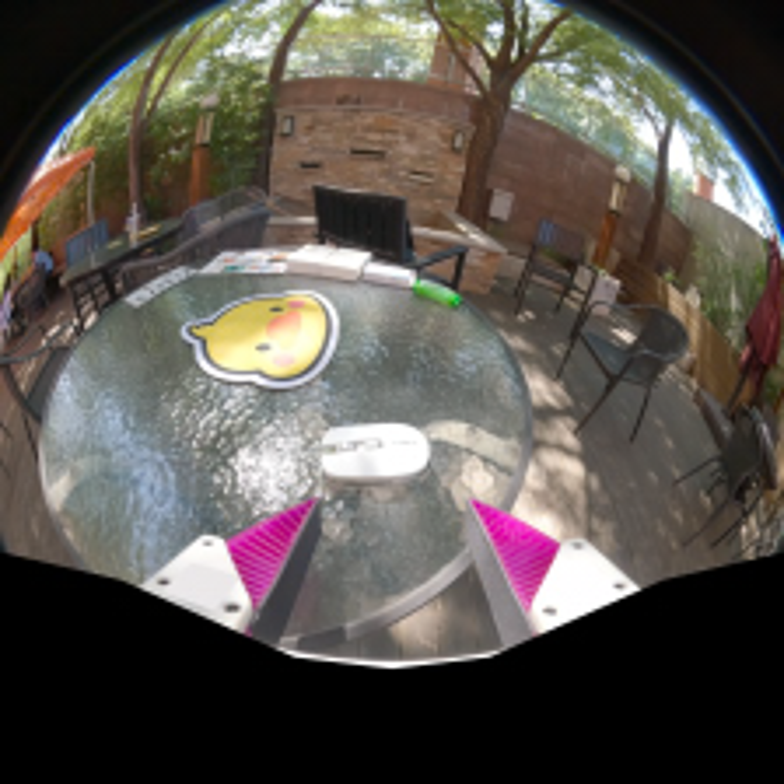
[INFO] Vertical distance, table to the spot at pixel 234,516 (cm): 0
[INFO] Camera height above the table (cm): 23
